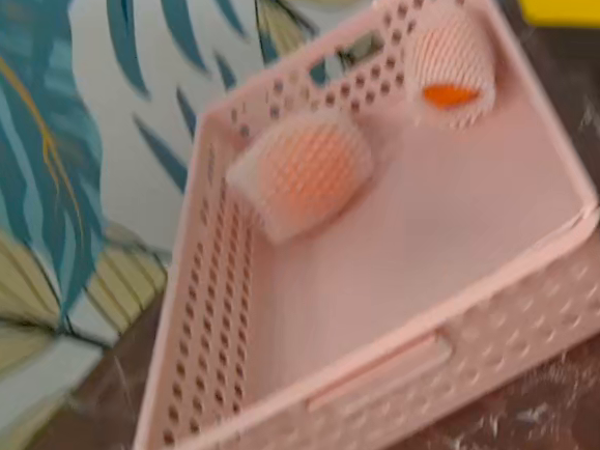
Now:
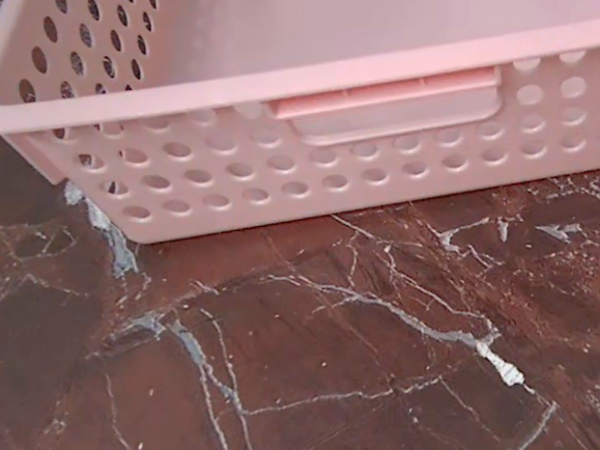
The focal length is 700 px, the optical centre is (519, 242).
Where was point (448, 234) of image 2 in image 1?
[457, 441]
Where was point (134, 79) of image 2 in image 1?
[238, 397]
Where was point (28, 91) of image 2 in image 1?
[169, 438]
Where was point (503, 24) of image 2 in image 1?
[475, 268]
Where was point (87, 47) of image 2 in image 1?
[202, 391]
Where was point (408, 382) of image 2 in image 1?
out of view
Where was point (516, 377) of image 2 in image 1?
out of view
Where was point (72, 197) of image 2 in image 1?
out of view
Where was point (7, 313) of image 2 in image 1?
out of view
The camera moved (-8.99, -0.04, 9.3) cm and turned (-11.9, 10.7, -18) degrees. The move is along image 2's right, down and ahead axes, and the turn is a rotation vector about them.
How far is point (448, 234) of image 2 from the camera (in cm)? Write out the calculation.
Same point in image 1: (457, 441)
Lens distortion: small, but non-square pixels can throw off triangulation
Depth ≈ 27.4 cm
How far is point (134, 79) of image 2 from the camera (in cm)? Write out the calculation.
Same point in image 1: (238, 397)
Lens distortion: small, but non-square pixels can throw off triangulation
Depth ≈ 29.9 cm
